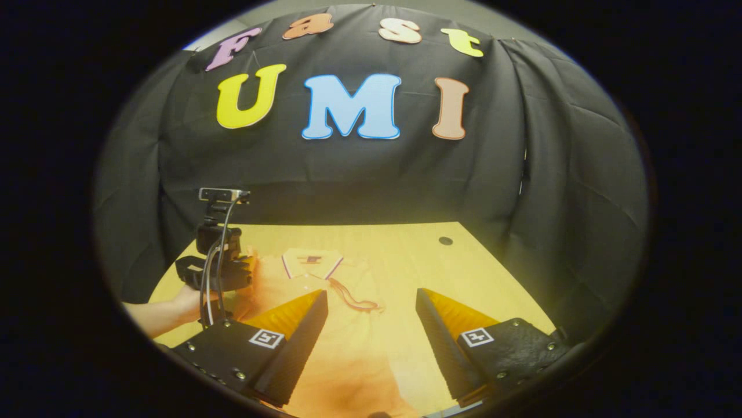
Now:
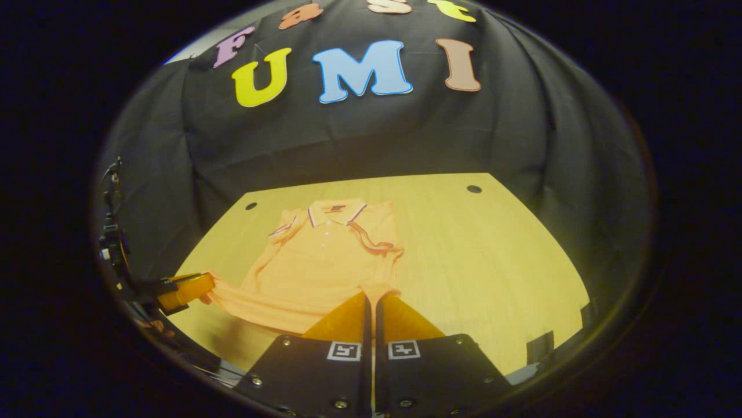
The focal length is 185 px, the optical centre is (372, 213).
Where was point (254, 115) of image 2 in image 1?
[232, 138]
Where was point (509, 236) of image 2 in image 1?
[481, 287]
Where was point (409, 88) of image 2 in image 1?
[396, 133]
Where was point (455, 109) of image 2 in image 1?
[436, 157]
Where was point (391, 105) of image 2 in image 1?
[374, 150]
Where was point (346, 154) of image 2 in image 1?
[321, 197]
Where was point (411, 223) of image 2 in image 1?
[389, 278]
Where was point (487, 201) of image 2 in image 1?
[459, 254]
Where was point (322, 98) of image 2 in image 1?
[305, 133]
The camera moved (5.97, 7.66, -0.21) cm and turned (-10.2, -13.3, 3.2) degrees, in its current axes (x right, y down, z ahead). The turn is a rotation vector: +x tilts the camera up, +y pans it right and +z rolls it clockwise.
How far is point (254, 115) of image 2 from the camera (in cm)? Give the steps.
Same point in image 1: (232, 138)
Lens distortion: too large to triangulate
Depth ≈ 58.4 cm
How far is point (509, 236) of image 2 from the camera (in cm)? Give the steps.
Same point in image 1: (481, 287)
Lens distortion: too large to triangulate
Depth ≈ 35.7 cm
